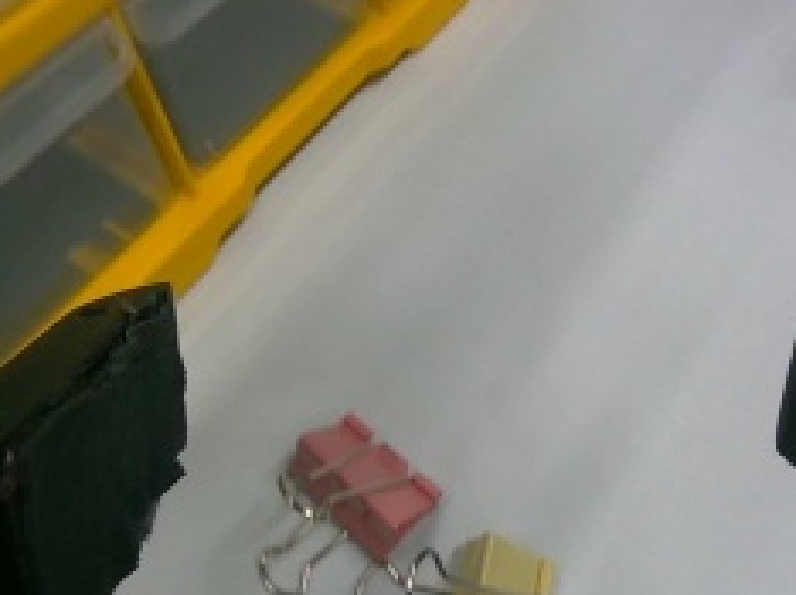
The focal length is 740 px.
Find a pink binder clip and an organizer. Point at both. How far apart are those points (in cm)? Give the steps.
Pink binder clip: at (352, 484), depth ≈ 21.9 cm
Organizer: at (45, 158), depth ≈ 21.4 cm
Difference across the image ≈ 13.1 cm
Depth difference = 21.9 - 21.4 = 0.5 cm
Distance = √(difference across the image² + depth difference²) = √(13.1² + 0.5²) = 13.1 cm
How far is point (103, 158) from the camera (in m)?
0.23
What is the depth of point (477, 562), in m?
0.21
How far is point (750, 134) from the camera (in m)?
0.31
